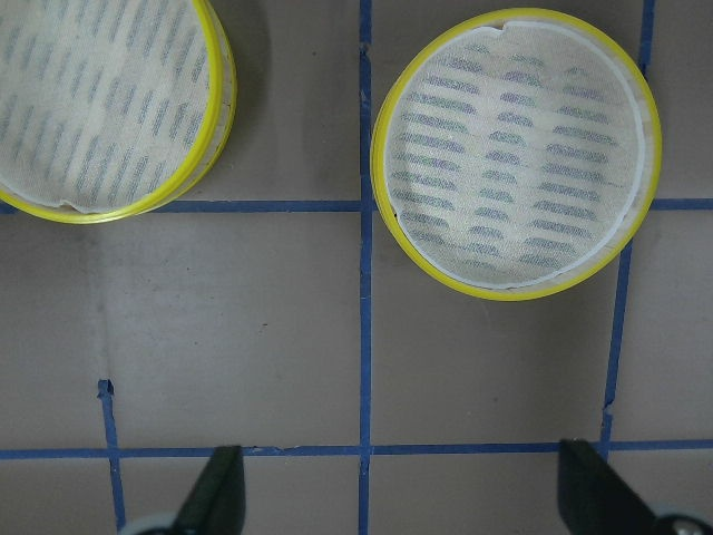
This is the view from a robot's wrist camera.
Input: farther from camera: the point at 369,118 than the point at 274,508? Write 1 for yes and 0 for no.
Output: 0
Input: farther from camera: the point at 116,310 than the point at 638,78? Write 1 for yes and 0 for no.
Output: 1
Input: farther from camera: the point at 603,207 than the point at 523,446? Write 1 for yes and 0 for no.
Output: 0
